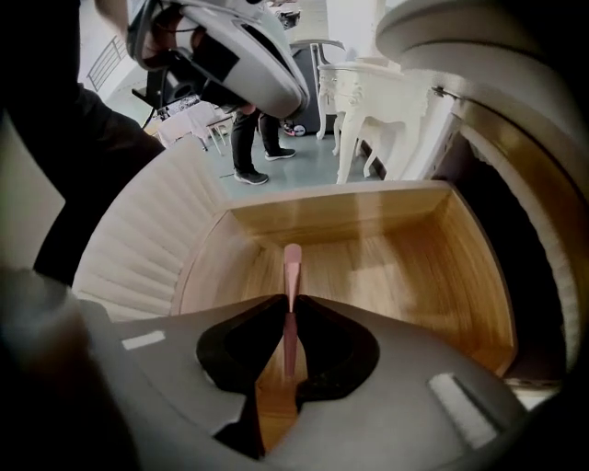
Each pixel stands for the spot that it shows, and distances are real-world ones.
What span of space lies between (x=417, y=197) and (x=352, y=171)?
1091 millimetres

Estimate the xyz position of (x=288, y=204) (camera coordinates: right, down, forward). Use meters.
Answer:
(-0.006, -0.026, 0.130)

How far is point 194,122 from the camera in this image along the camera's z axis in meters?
1.627

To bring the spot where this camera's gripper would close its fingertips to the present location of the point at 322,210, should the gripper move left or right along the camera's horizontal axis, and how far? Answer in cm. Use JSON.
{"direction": "right", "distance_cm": 3.6}

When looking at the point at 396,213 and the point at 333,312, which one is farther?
the point at 396,213

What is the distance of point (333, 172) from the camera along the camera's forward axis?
3.570 ft

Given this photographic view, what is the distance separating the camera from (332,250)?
0.196m

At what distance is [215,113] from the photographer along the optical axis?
1.585 metres

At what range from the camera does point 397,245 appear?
183 millimetres

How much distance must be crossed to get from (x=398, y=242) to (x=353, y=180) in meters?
0.960

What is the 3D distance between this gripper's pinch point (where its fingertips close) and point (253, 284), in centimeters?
10.0

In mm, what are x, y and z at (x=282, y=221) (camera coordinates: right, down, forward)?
(-14, -12, 152)

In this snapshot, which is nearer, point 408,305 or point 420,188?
point 420,188

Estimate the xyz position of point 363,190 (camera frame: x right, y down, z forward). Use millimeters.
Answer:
(64, -39, 120)

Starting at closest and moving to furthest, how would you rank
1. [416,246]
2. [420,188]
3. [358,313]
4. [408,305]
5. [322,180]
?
[358,313] → [420,188] → [408,305] → [416,246] → [322,180]

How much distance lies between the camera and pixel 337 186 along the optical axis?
0.410ft

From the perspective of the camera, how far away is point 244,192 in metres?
1.123

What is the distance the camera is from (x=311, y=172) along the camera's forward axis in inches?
44.08

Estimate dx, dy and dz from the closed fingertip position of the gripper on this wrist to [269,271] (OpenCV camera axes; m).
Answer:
(-0.030, 0.005, 0.089)

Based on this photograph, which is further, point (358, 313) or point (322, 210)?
point (322, 210)

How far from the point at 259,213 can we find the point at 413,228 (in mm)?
230

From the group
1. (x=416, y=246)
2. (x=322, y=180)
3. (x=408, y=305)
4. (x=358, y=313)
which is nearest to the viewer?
(x=358, y=313)

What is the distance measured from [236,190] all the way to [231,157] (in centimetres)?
66.5

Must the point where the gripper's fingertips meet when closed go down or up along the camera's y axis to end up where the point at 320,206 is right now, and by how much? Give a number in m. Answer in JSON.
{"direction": "up", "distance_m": 0.078}

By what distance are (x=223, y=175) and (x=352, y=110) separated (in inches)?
51.97

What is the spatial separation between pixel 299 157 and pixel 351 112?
2.785 ft

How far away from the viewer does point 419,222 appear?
166mm
